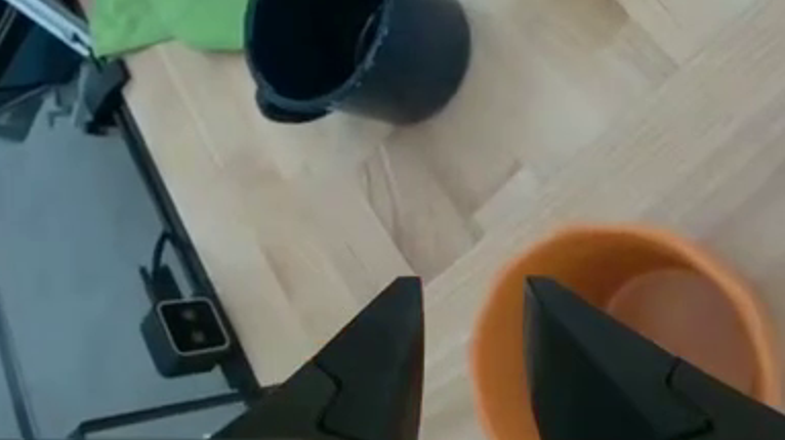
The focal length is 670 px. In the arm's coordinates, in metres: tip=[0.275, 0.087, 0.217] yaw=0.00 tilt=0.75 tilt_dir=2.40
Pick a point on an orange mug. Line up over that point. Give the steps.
Orange mug: at (708, 324)
Spot straight below the gripper: (710, 283)
Gap right in the image ~ -0.002 m
Gap up in the image ~ -0.015 m
Image right, in the arm's axes = (cos(yaw), sin(yaw)) = (cos(0.00), sin(0.00)) = (1.000, 0.000)
Image up, in the arm's axes = (-sin(yaw), cos(yaw)) = (0.000, 1.000)
Move = gap right * image right + gap up * image up = -0.002 * (1.000, 0.000) + (-0.015) * (0.000, 1.000) = (-0.002, -0.015) m
Target = tip + move = (0.275, 0.087) + (-0.002, -0.015) = (0.273, 0.072) m
Distance to move = sqrt((-0.002)**2 + (-0.015)**2) = 0.015 m
Lined up already (within 0.02 m)? 0.015 < 0.02, so yes
